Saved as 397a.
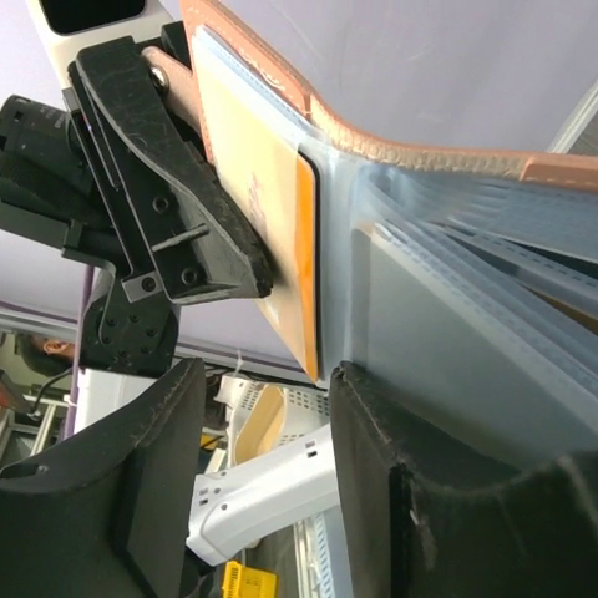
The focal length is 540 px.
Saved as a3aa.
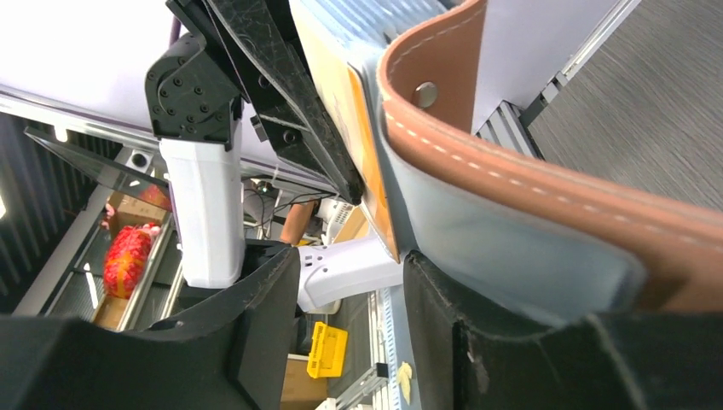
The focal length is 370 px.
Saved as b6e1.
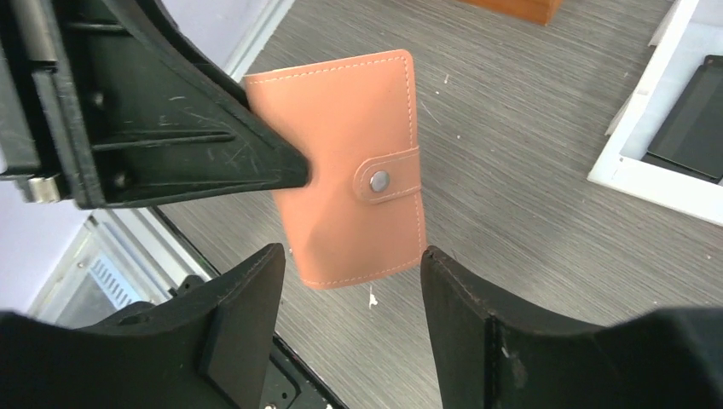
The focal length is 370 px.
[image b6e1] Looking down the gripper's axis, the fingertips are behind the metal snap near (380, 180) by 0.03 m.
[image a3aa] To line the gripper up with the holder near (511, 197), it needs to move 0.03 m right.
